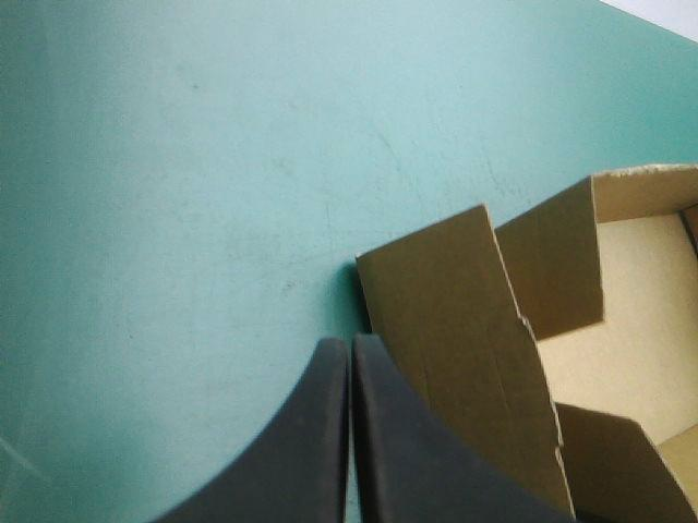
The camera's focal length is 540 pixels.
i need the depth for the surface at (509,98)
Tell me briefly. The camera is separated from the surface at (509,98) by 0.508m.
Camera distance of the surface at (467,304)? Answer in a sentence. The z-distance from the camera to the surface at (467,304) is 0.261m.
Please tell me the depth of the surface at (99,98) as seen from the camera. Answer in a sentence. By my estimate, the surface at (99,98) is 0.325m from the camera.
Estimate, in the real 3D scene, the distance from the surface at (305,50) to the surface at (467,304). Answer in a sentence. Measured in 3D, the distance from the surface at (305,50) to the surface at (467,304) is 0.249m.
